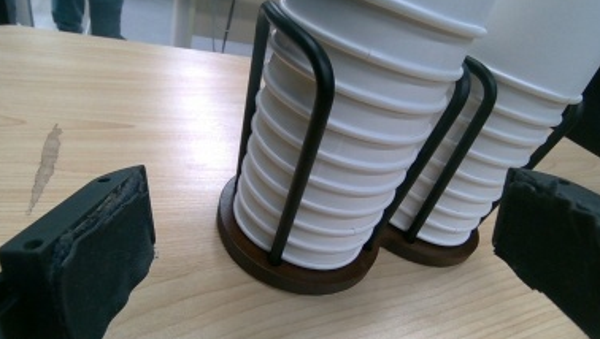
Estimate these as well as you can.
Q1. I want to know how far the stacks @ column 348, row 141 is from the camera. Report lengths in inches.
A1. Roughly 5.7 in from the viewpoint.

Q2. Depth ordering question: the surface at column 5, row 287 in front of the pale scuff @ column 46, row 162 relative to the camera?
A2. Yes.

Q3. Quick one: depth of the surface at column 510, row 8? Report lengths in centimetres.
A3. The surface at column 510, row 8 sits about 17.0 cm away.

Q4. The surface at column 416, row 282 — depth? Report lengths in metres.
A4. Around 0.224 m.

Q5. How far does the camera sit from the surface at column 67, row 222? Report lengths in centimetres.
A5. Maybe 6.2 cm.

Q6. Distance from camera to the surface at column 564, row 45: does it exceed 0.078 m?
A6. Yes.

